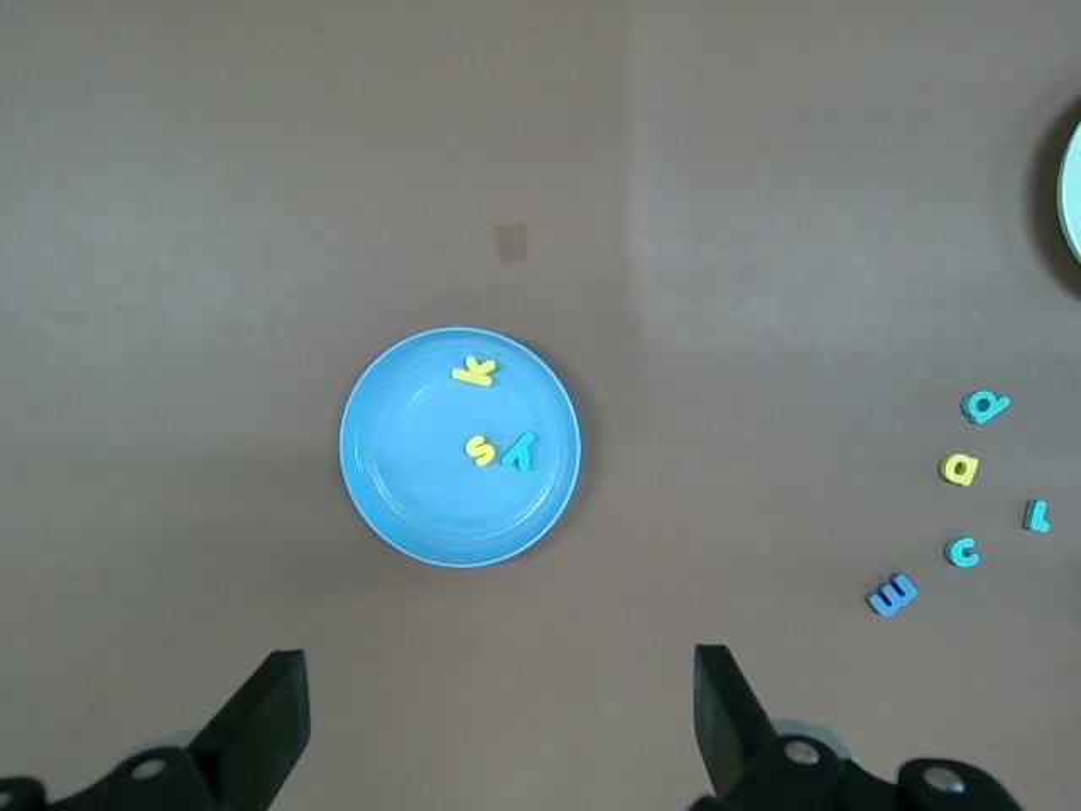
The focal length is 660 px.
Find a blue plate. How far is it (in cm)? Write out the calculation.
Pixel: (448, 511)
Edge pixels: (340, 447), (580, 447)
Size in the image = 580 - 340 = 240 px
Actual size ≈ 19.7 cm
Depth = focal length * actual size / size in the image = 660 * 19.7 / 240 = 54.2 cm
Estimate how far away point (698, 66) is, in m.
0.527
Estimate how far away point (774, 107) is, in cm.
52.8
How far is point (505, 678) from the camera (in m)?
0.579
